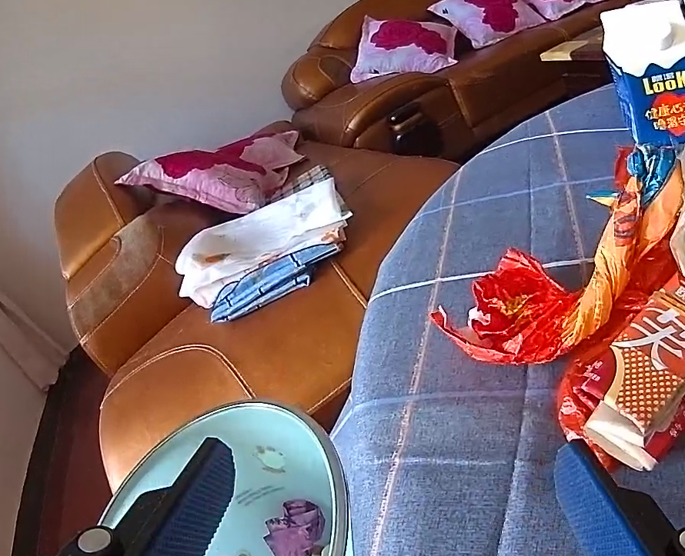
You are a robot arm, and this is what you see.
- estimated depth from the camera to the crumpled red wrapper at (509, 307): 21 cm
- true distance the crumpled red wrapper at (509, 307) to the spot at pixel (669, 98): 24 cm
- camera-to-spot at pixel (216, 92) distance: 240 cm
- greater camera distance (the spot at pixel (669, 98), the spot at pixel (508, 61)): the spot at pixel (508, 61)
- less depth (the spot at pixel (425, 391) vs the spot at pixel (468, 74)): the spot at pixel (425, 391)
